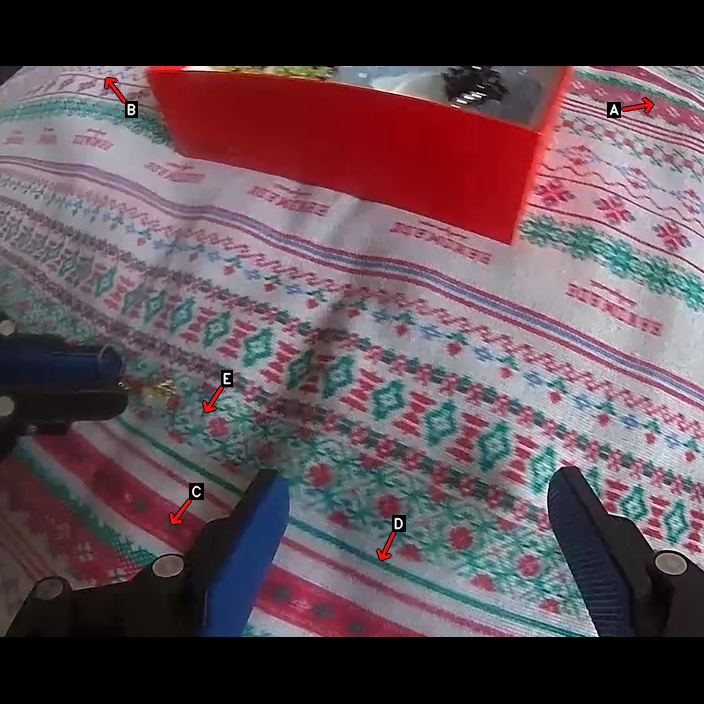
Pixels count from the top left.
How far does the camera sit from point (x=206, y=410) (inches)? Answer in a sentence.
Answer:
The scene depth at point (x=206, y=410) is 5.9 in.
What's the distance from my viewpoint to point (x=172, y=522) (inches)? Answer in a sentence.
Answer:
In camera coordinates, point (x=172, y=522) has a depth of 5.3 in.
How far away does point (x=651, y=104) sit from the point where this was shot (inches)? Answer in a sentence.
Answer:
In this image, the depth of point (x=651, y=104) is roughly 7.3 in.
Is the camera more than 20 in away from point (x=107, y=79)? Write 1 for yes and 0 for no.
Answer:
0
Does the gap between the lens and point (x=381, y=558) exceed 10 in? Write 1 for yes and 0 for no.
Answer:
0
